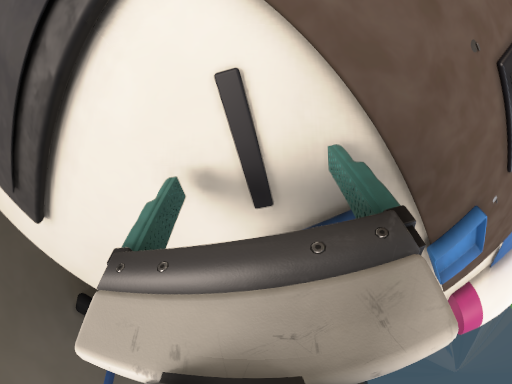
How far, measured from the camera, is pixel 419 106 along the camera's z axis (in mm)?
120

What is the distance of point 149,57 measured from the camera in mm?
120

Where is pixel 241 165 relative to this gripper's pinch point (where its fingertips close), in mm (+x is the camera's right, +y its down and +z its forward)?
(-9, -7, 16)

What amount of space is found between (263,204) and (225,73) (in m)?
0.113

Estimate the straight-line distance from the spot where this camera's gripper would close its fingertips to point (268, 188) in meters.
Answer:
0.033

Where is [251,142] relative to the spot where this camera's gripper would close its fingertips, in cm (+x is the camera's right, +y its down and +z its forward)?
(0.0, -2.3, 0.4)

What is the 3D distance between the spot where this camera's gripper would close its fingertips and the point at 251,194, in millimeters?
35

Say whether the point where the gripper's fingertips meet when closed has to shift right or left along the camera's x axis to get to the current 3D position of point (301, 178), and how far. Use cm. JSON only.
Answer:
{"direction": "right", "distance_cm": 4.2}

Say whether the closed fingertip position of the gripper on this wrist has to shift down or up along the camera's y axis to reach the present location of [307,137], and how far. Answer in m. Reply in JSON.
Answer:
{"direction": "up", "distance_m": 0.028}

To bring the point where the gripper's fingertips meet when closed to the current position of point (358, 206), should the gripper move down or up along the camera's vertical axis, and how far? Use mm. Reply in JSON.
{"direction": "down", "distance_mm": 22}

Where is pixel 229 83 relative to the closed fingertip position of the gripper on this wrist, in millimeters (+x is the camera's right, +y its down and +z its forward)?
(-15, -59, -21)

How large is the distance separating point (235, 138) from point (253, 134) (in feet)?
0.045

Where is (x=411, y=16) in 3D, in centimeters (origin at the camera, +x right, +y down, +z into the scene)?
(10.6, -12.0, 8.2)

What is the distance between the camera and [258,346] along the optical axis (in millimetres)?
38

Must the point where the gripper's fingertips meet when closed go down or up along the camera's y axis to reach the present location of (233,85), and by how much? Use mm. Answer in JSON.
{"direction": "up", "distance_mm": 58}

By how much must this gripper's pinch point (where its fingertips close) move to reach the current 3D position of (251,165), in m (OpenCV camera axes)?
(-0.001, -0.007, 0.015)

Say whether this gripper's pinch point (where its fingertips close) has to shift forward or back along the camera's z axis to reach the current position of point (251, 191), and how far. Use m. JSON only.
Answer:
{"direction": "forward", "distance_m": 0.029}

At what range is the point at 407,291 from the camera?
3.9 cm

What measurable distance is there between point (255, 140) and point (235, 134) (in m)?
0.015

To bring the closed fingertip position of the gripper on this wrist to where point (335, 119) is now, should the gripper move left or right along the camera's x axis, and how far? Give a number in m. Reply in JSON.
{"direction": "right", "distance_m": 0.064}
